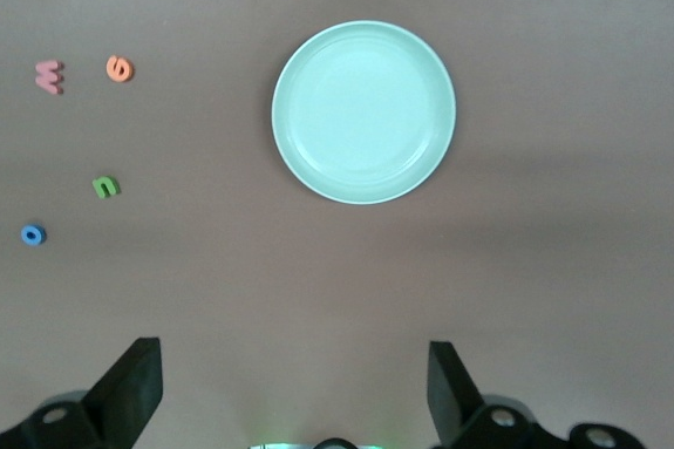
Prompt: The green plate at (363, 113) is how far from the camera?
[1] 13.2 in
[2] 20.1 in
Response: [2]

Prompt: Compute the x-y correction (gripper frame, no approach) needed to point the gripper at the green plate at (363, 113).
[1] left by 2.1 in, down by 4.0 in
[2] right by 2.1 in, up by 4.0 in
[3] right by 2.1 in, down by 4.0 in
[4] left by 2.1 in, up by 4.0 in
Response: [2]

